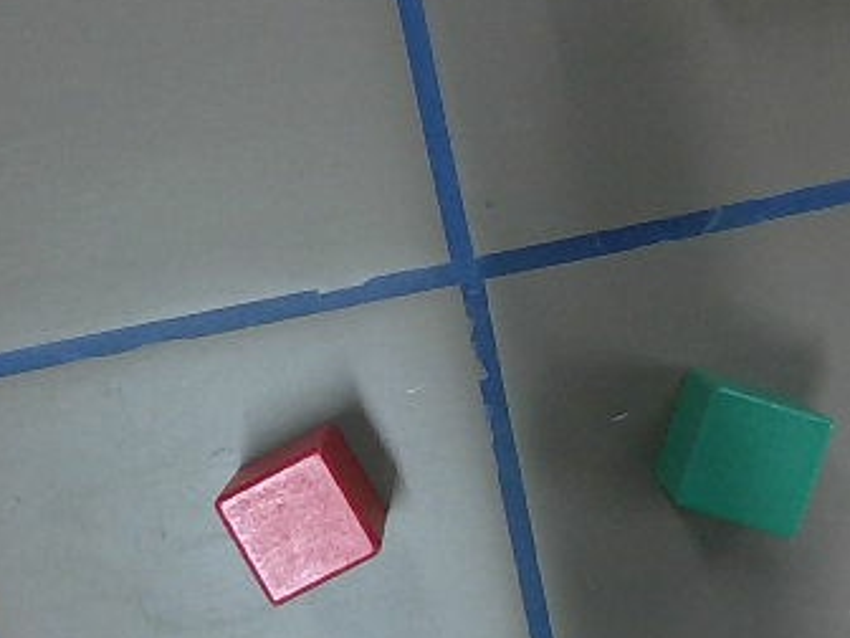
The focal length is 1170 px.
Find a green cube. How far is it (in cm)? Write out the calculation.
Location: (742, 456)
Edges: (722, 517), (762, 394)
Size in the image = sqrt((762 - 722)^2 + (517 - 394)^2) = 129 px
Actual size ≈ 5.0 cm
Depth = focal length * actual size / size in the image = 1170 * 5.0 / 129 = 45.3 cm
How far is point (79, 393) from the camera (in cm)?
49.5
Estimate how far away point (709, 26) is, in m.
0.472
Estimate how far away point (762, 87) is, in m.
0.476
